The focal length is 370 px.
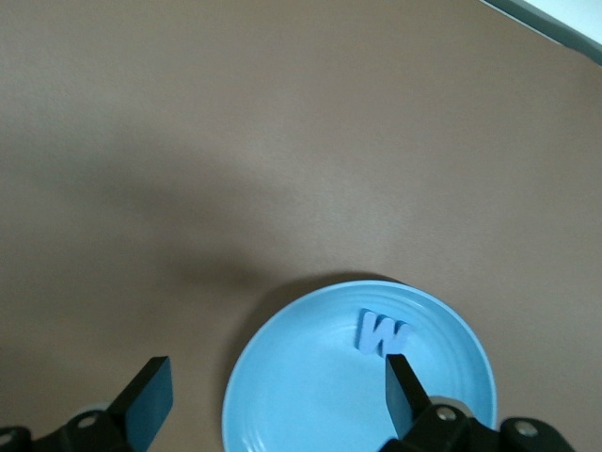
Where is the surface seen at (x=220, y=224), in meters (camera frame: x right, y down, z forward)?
(-0.059, -0.002, 0.260)

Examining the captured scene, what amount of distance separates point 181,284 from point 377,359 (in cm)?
15.5

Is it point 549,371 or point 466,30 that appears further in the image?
point 549,371

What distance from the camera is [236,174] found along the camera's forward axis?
0.851 feet

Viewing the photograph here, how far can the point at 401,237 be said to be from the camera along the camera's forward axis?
27.4 cm

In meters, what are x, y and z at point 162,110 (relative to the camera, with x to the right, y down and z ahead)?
(-0.098, -0.081, 0.252)

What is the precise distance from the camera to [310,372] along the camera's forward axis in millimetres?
268

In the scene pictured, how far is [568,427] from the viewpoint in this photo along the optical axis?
29.6 cm

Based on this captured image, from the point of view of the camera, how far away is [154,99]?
25.1 centimetres

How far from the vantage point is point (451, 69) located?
0.271 metres

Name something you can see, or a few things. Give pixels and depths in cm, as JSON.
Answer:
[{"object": "blue plate", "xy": [283, 396], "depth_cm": 26.6}]

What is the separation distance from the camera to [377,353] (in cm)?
27.3

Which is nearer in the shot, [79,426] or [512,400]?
[79,426]

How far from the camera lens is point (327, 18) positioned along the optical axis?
0.850 ft

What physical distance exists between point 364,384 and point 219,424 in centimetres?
11.2

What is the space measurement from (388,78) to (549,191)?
0.155 metres

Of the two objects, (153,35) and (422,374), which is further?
(422,374)

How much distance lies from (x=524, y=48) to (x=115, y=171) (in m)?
0.316
